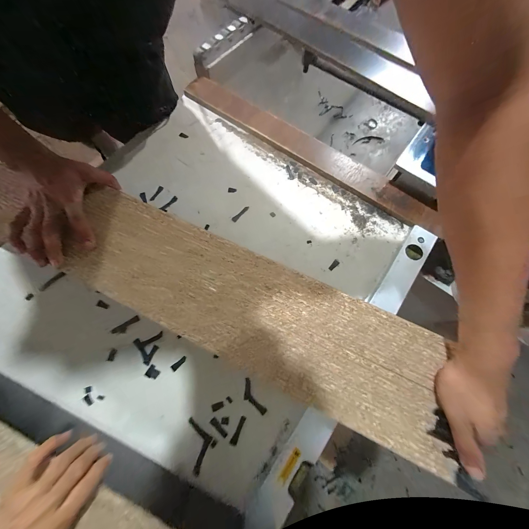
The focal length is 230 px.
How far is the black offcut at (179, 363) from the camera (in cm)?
40.8
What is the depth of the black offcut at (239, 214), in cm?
49.8
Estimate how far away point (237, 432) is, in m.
0.365
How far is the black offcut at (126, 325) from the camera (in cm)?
42.7
